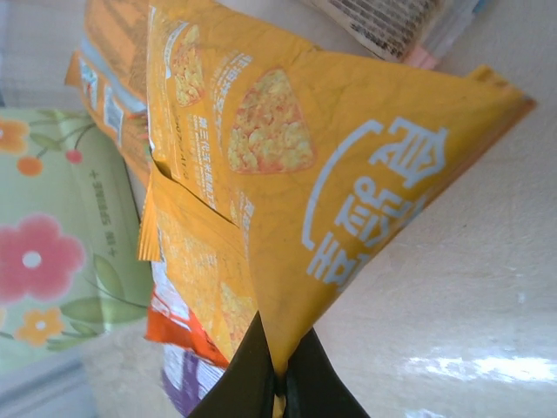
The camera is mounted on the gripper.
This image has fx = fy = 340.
**Tell me whether the spot at pixel (441, 64) is closer to the camera than the spot at pixel (416, 251).**
yes

**Could you estimate how far the table @ (452, 270) is from the camera in mm?**
141

**What depth does the camera see the spot at pixel (66, 233) at in mm?**
277

**What's the camera depth reading for the spot at pixel (39, 392) in mm?**
622

